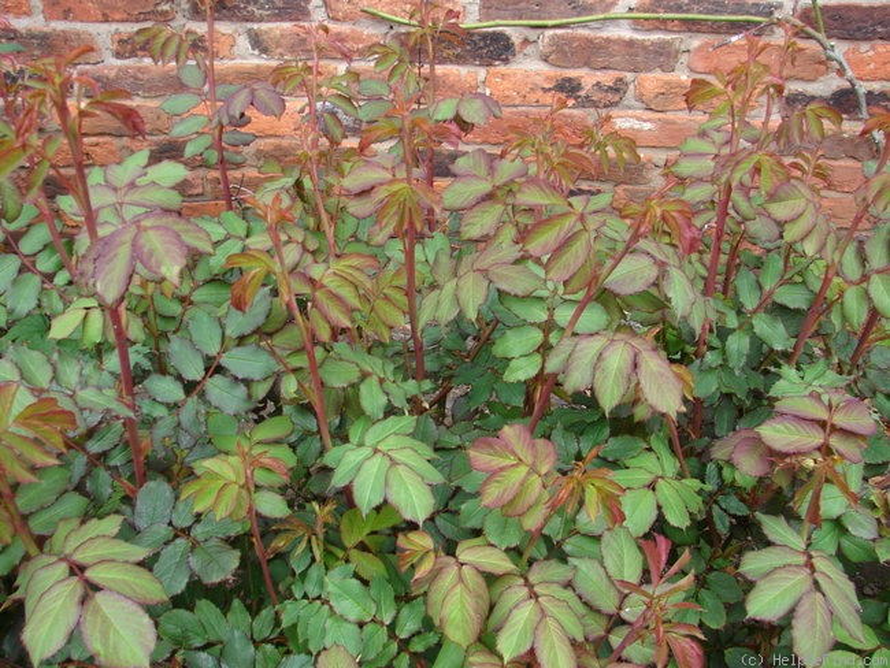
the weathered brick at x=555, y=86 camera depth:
1.96 metres
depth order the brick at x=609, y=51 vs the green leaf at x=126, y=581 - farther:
the brick
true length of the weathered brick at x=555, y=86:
0.25 metres
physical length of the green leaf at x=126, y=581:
0.07 metres
